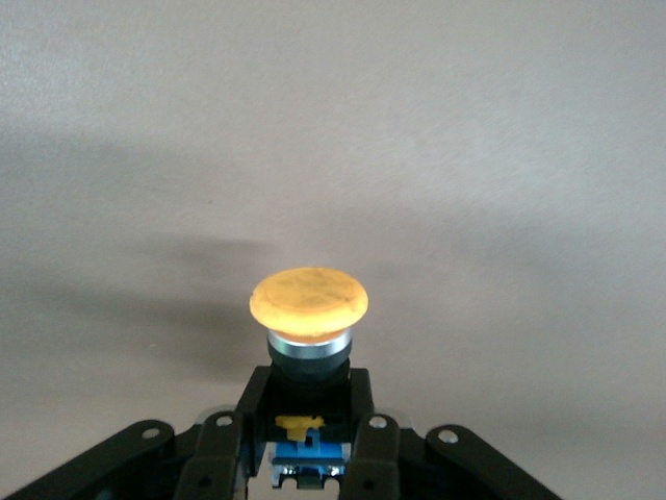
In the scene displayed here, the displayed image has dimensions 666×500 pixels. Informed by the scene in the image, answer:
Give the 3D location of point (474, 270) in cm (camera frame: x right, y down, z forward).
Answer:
(8.2, 0.9, 23.9)

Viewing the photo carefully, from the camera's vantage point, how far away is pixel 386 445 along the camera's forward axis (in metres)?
0.107

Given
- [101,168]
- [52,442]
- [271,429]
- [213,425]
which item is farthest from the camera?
[52,442]

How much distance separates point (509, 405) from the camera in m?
0.265

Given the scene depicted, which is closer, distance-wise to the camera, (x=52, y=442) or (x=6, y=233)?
(x=6, y=233)

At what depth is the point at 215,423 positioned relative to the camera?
117 mm

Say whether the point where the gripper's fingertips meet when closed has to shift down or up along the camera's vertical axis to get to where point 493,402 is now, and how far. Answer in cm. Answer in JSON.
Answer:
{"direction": "down", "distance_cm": 3.5}

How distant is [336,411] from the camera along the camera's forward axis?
131 mm

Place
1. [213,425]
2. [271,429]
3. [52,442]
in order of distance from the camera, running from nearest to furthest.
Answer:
[213,425], [271,429], [52,442]

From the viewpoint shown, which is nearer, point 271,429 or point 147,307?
point 271,429

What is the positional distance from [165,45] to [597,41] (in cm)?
22.7

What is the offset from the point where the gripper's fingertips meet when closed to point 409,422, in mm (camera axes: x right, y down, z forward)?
(55, 41, 82)

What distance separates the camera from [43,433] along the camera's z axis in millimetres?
223

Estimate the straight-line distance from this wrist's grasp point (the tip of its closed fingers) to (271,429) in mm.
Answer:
29

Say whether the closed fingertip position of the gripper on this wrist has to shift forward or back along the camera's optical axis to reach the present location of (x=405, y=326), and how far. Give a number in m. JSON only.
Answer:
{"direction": "forward", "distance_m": 0.077}

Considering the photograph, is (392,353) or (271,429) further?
(392,353)

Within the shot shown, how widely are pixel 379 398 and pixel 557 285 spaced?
0.430 feet

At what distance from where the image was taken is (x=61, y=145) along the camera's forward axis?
0.193m

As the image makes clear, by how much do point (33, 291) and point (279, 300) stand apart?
0.159 m

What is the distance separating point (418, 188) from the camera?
0.732ft

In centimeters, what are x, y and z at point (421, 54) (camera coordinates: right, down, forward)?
(4.4, -10.3, 20.7)

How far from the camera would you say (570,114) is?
0.742 ft

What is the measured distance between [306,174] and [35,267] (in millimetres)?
146

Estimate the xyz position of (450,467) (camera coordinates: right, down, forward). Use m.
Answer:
(0.029, 0.053, 0.100)

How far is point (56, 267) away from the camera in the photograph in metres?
0.205

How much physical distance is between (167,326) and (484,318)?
186 mm

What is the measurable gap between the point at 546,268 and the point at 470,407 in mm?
101
